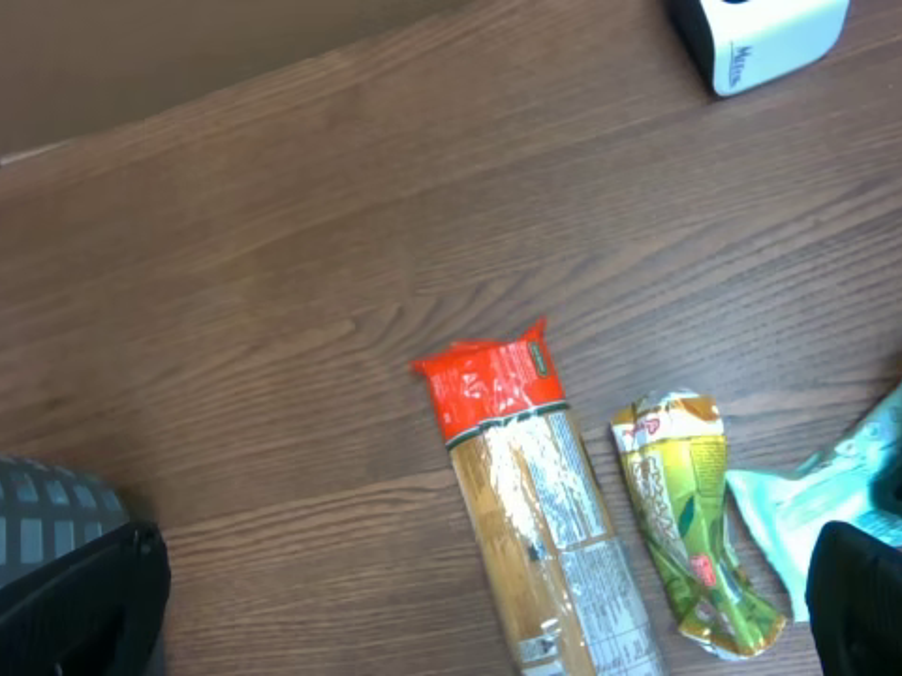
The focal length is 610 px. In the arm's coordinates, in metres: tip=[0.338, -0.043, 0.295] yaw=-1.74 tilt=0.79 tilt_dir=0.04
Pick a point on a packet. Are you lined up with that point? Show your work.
Packet: at (564, 590)
Spot straight below the gripper: (575, 542)
Gap right in the image ≈ -0.007 m
Gap up in the image ≈ -0.026 m
Image right, in the arm's axes = (cos(yaw), sin(yaw)) = (cos(-1.74), sin(-1.74)) = (-0.168, -0.986)
Image up, in the arm's axes = (-sin(yaw), cos(yaw)) = (0.986, -0.168)
Move = gap right * image right + gap up * image up = -0.007 * (-0.168, -0.986) + (-0.026) * (0.986, -0.168) = (-0.024, 0.011) m
Goal = tip + move = (0.338, -0.043) + (-0.024, 0.011) = (0.314, -0.032) m
Length of the move = sqrt((-0.024)^2 + 0.011^2) = 0.026 m
Lined up (within 0.02 m)? 0.026 >= 0.02, so no
